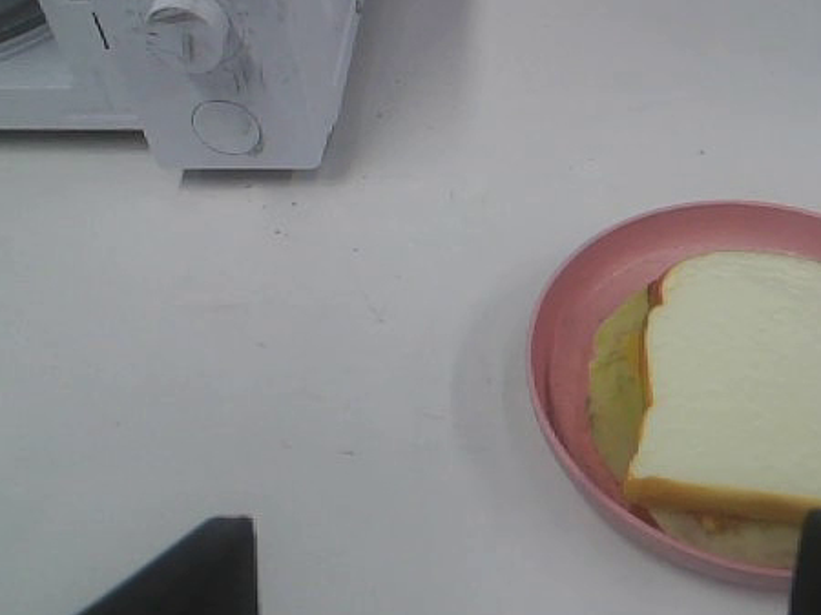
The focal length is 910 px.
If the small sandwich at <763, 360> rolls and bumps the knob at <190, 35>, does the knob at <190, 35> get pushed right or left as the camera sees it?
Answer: left
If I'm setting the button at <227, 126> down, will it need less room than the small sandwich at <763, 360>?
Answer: yes
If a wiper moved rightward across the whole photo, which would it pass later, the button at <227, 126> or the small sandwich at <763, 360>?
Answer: the small sandwich
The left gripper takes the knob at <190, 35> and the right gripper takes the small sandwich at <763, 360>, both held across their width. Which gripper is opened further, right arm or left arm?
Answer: right arm
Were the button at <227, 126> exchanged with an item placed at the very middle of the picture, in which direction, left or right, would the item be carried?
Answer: left
